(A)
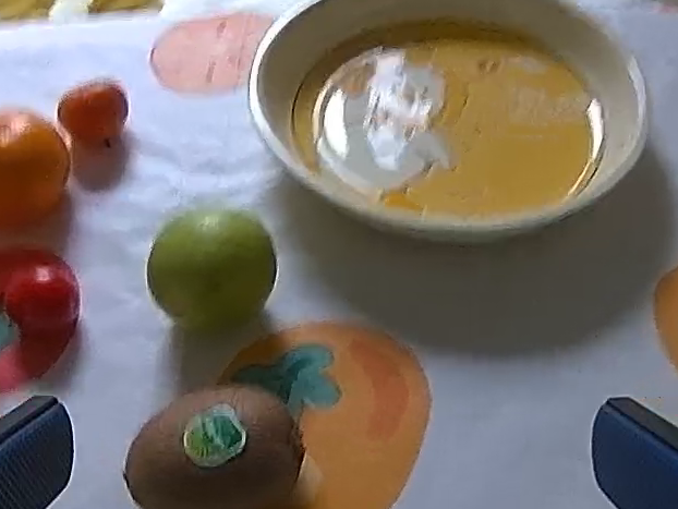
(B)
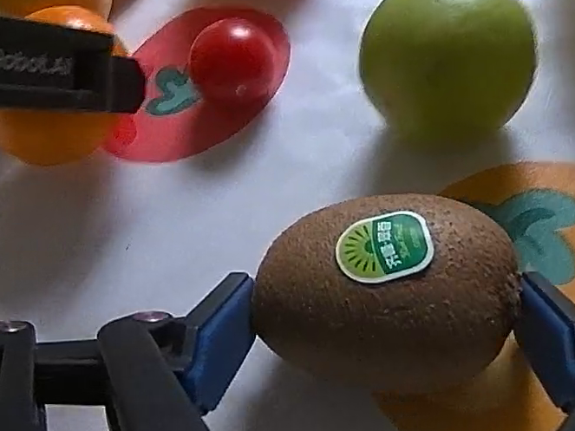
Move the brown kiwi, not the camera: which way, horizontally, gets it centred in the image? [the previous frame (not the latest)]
right
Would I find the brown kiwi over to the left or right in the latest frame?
right
